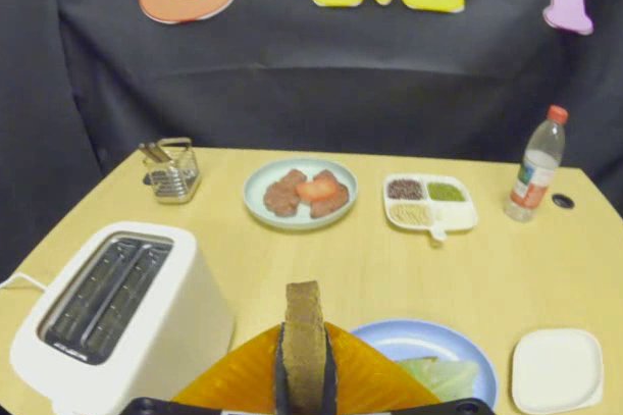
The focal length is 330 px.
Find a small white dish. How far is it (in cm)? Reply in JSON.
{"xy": [270, 172], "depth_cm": 64.3}
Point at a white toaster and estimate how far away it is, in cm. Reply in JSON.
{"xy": [125, 332], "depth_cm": 16.9}
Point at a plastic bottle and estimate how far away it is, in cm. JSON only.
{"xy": [541, 157], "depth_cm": 43.7}
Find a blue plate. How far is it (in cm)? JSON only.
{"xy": [406, 338], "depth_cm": 32.0}
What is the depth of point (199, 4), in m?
0.664
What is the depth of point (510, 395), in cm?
23.4
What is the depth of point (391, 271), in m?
0.429
